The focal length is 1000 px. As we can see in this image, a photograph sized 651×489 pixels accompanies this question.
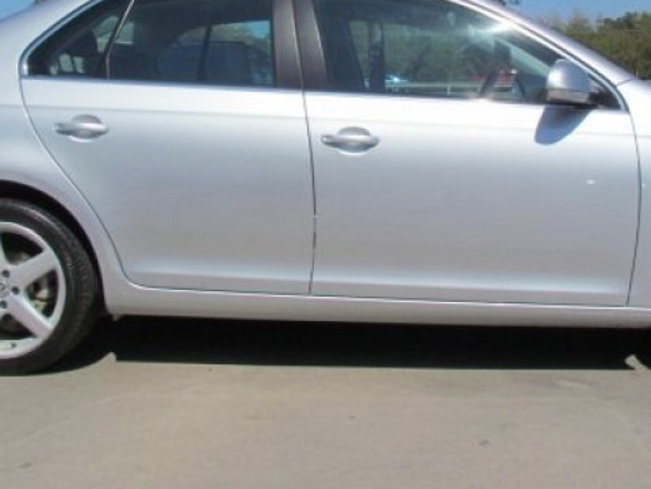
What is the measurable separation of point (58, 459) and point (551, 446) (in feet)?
5.59

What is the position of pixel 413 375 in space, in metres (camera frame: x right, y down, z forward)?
(0.38, 0.56, 4.37)

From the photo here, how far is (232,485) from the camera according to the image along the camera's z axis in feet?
11.0

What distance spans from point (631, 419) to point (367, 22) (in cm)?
192

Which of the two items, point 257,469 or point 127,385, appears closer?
point 257,469

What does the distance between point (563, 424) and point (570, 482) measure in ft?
1.63

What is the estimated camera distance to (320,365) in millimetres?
4523

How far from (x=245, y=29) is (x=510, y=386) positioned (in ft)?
6.13

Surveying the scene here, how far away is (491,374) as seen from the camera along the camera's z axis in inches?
172

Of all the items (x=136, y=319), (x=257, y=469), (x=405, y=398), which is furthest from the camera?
(x=136, y=319)

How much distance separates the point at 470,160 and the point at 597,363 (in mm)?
1215

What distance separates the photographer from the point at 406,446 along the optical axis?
11.9ft

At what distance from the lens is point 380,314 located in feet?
13.6

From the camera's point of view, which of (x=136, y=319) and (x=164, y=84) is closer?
(x=164, y=84)

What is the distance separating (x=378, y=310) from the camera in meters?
4.13

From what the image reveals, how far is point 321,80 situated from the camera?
409 centimetres

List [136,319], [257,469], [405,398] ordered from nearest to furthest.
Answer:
1. [257,469]
2. [405,398]
3. [136,319]

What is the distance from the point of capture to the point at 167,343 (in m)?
4.87

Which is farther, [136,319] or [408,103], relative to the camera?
[136,319]

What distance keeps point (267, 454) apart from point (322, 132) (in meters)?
1.26

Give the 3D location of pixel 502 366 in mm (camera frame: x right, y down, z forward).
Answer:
(788, 535, 4492)

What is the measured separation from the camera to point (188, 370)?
448 centimetres

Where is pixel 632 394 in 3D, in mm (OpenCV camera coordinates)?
(1245, 604, 4090)
